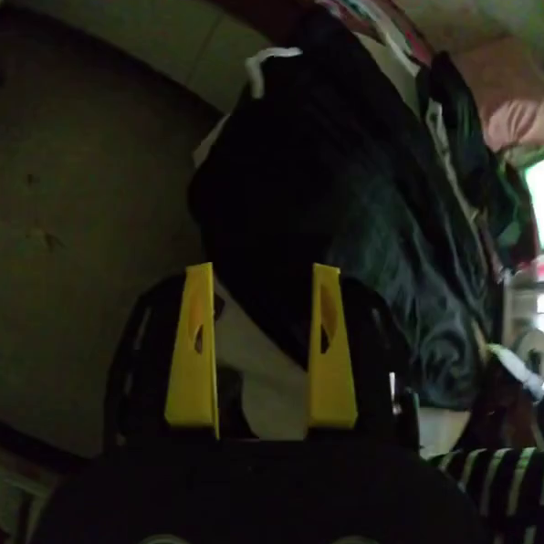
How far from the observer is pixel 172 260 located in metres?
1.175

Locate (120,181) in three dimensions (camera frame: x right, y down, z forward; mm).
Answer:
(-731, -437, 1067)

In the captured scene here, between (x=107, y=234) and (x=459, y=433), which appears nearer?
(x=459, y=433)

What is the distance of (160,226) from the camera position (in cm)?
116.0

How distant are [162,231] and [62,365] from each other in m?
0.784

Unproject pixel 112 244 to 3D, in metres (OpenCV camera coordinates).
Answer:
(-0.724, -0.125, 1.035)

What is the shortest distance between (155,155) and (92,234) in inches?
20.11

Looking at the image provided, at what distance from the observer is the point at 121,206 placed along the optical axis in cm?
106.8

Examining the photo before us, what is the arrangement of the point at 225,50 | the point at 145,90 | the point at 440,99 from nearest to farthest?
the point at 440,99
the point at 225,50
the point at 145,90

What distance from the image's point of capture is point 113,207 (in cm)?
104.7

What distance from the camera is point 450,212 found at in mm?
668

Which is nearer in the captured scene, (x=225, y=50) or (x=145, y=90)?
(x=225, y=50)

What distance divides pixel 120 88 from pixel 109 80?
0.310ft

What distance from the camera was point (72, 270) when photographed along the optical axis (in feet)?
3.052

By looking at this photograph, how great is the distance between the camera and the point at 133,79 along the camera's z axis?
3.589 feet

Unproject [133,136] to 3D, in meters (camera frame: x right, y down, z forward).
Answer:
(-0.712, -0.700, 1.107)

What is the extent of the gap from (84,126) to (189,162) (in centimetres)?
60.6

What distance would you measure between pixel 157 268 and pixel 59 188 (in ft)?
2.039

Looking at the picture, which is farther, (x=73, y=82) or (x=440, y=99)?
(x=73, y=82)

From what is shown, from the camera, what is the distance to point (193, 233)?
1244 mm

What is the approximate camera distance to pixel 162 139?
1.188 m

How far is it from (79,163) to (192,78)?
2.225 ft

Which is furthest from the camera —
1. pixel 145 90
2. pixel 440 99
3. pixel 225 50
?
pixel 145 90
